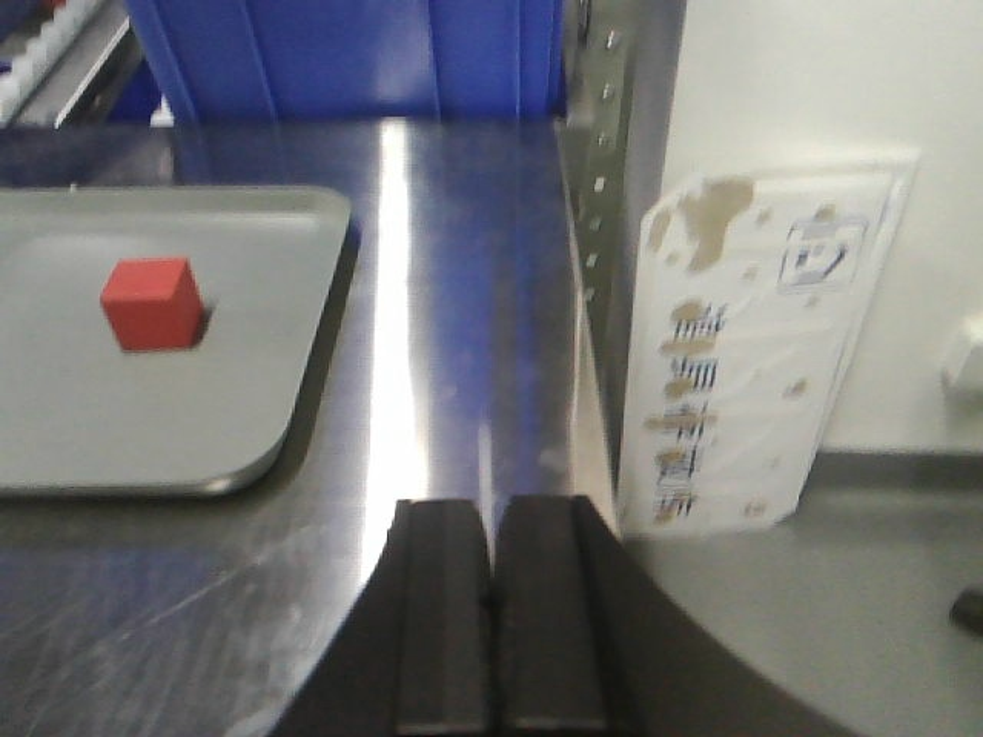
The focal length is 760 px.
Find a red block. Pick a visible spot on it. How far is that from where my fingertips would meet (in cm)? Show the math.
Where the fingertips would meet: pixel (493, 532), depth ≈ 12.0 cm
Red block: pixel (151, 301), depth ≈ 36.9 cm
Forward = object depth − fingertip depth = 36.9 − 12.0 = 24.9 cm
Right of the fingertips ≈ -16.5 cm
Down from the fingertips ≈ -5.0 cm
Total distance = √(forward² + right² + down²) = √(24.9² + (-16.5)² + (-5.0)²) = 30.3 cm
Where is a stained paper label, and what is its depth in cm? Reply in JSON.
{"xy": [745, 353], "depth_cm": 95.6}
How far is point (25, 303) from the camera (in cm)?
42.6
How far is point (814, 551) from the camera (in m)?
1.10
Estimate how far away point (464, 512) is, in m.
0.11
